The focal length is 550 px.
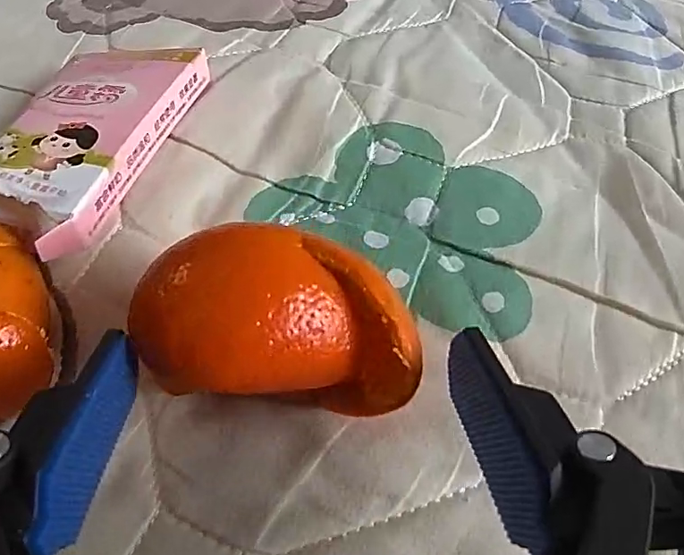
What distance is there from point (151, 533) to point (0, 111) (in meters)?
0.195

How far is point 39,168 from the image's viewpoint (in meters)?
0.145

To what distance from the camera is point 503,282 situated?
0.158 metres

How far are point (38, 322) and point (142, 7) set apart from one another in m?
0.202

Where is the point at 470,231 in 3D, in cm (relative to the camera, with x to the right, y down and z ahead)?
(4.0, -1.4, 16.9)

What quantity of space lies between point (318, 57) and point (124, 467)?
18.0cm

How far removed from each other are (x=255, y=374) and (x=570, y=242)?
0.360 ft

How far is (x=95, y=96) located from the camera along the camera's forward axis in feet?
0.560

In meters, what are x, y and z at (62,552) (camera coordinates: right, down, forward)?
(-0.064, 0.069, 0.108)

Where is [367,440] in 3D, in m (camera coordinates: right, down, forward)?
(0.007, 0.040, 0.131)

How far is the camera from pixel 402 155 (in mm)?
189

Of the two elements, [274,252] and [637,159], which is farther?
[637,159]

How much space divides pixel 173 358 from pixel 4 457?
0.146 feet

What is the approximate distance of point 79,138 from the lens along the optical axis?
155 millimetres

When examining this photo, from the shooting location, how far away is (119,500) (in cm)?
11.8

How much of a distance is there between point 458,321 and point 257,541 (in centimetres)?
7.8

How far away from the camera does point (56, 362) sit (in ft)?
0.437

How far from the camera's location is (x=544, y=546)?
71 millimetres

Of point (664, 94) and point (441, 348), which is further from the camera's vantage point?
point (664, 94)

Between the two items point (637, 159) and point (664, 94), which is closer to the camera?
point (637, 159)

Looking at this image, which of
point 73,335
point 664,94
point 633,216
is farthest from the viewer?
point 664,94

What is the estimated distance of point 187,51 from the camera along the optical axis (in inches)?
7.62

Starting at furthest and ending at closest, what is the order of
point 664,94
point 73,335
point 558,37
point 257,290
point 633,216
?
point 558,37
point 664,94
point 633,216
point 73,335
point 257,290
